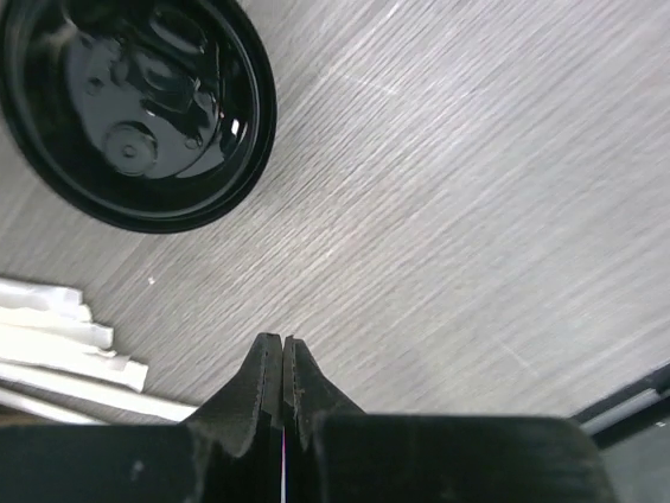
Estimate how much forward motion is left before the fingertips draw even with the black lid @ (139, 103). The fingertips would draw even with the black lid @ (139, 103) after a forward move of 2.9 inches.
